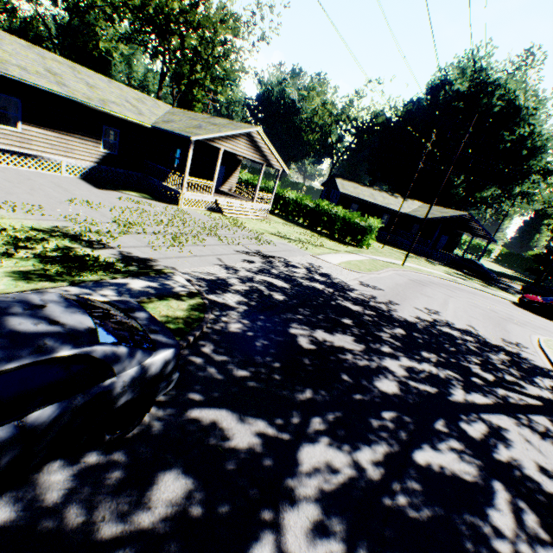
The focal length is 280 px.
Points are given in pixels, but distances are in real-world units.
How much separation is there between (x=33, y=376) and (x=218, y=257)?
927 centimetres

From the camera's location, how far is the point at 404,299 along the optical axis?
47.8 feet

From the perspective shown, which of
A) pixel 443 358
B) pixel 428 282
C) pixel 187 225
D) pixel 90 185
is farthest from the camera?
pixel 428 282

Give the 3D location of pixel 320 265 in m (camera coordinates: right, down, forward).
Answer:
(2.45, -0.61, 15.54)

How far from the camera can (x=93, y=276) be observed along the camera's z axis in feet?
24.0

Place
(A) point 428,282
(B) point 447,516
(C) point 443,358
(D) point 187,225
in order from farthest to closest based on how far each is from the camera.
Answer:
(A) point 428,282, (D) point 187,225, (C) point 443,358, (B) point 447,516

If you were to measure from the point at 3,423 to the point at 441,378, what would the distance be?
9282 millimetres

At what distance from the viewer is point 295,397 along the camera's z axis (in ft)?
18.2

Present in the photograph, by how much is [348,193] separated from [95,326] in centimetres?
3783

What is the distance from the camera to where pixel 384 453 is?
492cm

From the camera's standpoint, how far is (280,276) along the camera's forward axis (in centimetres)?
1187

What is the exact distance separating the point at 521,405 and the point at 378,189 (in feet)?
131

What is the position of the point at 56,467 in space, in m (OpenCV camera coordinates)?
(-2.63, 2.29, 3.31)

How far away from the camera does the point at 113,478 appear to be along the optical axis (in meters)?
3.38

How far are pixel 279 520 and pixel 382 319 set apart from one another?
28.4 feet

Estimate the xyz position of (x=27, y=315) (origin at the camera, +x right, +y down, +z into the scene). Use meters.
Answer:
(-2.83, 0.45, 3.14)

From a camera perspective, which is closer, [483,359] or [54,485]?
[54,485]

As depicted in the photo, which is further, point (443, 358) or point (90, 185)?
point (90, 185)

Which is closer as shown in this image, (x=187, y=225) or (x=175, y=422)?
(x=175, y=422)

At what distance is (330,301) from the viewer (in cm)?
1105

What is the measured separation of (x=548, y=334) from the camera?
16859 millimetres

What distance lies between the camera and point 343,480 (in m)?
4.22

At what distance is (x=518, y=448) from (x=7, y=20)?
82.9 metres
